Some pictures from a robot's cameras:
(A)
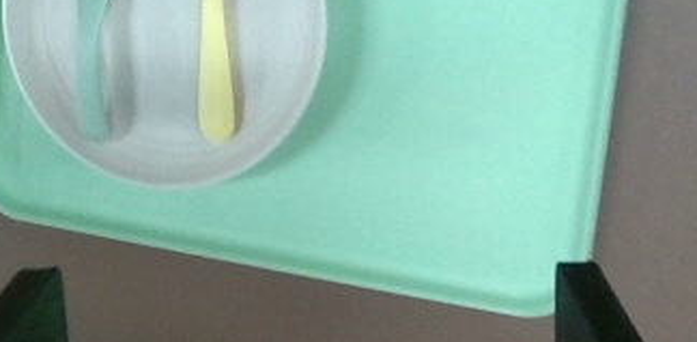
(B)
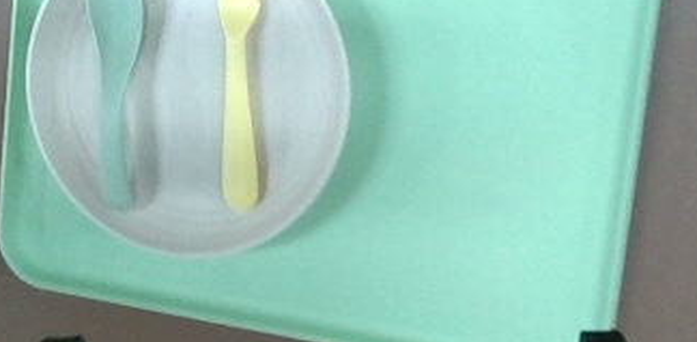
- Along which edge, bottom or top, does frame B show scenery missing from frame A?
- top
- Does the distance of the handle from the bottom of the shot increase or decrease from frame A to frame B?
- decrease
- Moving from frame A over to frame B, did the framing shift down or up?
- up
